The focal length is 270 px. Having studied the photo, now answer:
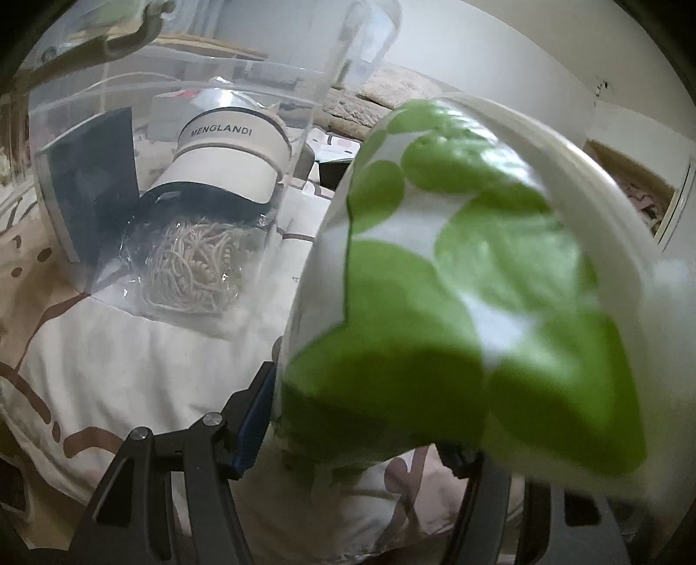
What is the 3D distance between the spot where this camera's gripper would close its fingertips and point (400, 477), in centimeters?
8.3

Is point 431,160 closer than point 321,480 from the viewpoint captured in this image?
Yes

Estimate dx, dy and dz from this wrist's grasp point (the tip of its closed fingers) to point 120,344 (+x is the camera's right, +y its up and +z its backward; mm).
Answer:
(-150, 3, -1)

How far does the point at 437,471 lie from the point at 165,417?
17.1 centimetres

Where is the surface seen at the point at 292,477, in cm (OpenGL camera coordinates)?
(-2.9, -9.9, -12.2)

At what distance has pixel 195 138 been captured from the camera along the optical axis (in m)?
0.228

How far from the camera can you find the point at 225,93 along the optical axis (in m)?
0.250

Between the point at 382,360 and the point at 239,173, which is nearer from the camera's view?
the point at 382,360

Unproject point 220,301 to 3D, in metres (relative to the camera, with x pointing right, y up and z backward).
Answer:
(-0.086, -0.002, -0.172)

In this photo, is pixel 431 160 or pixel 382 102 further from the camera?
pixel 382 102

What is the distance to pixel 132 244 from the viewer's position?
0.180 meters

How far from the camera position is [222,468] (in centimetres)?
6.1

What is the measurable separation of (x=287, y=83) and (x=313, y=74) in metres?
0.043

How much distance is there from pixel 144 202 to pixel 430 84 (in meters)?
1.292

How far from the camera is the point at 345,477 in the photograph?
0.423 ft

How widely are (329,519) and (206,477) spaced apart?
10.2 cm

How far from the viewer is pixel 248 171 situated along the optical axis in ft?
0.753

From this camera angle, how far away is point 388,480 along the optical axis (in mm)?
133

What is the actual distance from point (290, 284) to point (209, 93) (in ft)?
0.938

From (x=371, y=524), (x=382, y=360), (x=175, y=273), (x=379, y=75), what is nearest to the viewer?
(x=382, y=360)

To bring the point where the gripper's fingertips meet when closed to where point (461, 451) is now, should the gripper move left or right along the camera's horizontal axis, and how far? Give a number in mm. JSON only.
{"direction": "right", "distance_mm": 37}

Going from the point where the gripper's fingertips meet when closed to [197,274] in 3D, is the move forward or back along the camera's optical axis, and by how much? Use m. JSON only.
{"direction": "forward", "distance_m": 0.035}

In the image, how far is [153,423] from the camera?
11.0cm

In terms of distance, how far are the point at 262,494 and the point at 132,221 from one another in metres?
0.250

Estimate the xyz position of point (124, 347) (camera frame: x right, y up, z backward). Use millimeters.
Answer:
(-146, -33, -131)

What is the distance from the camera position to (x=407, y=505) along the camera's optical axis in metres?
0.127

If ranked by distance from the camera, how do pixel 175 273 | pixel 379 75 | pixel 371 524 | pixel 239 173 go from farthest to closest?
pixel 379 75 → pixel 239 173 → pixel 175 273 → pixel 371 524
